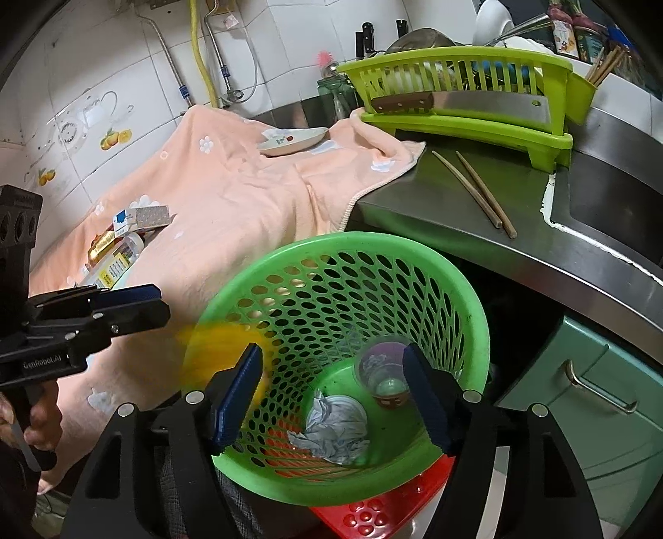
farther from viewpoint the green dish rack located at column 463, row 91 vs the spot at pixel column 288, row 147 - The spot at pixel column 288, row 147.
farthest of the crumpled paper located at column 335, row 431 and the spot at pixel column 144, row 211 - The spot at pixel column 144, row 211.
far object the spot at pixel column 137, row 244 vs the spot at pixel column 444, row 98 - The spot at pixel column 137, row 244.
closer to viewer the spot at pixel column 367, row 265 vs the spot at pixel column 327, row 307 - The spot at pixel column 367, row 265.
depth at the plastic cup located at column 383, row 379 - 12.5 inches.
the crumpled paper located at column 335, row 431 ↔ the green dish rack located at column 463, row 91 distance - 20.0 inches.
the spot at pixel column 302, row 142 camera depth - 20.1 inches.
